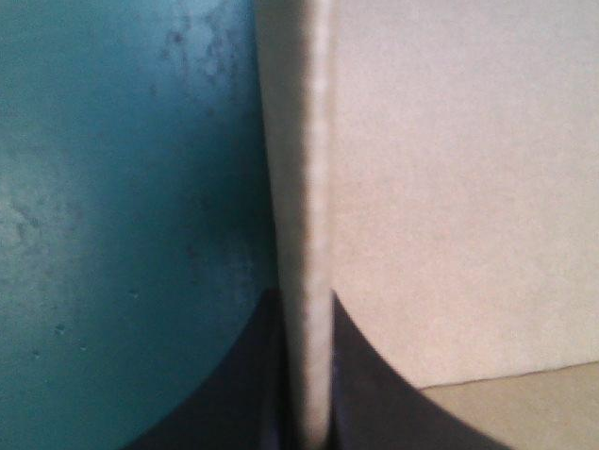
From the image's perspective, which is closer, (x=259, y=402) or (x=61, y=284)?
(x=259, y=402)

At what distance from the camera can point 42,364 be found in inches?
7.01

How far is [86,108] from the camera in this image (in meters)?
0.160

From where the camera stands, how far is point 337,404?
0.072 metres

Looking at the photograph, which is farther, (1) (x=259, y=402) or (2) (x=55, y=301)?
(2) (x=55, y=301)

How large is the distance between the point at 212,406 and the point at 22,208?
12.7cm

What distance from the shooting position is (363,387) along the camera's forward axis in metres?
0.076

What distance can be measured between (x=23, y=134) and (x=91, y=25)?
43 millimetres

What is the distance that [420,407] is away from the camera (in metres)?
0.069

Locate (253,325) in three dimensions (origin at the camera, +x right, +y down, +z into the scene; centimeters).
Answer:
(-1.0, 2.1, 9.8)

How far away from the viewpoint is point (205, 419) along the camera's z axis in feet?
0.222

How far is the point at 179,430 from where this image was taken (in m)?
0.065

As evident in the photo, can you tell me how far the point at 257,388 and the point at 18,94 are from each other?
13.4cm

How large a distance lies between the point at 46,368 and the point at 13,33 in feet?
0.391

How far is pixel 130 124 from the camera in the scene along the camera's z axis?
0.164m

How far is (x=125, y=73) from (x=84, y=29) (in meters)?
0.018

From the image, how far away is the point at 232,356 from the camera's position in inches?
3.42

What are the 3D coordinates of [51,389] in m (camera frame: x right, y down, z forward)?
(-0.094, 0.062, 0.181)

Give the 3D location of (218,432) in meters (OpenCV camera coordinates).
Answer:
(-0.011, 0.027, 0.064)

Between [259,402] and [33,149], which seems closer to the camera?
[259,402]
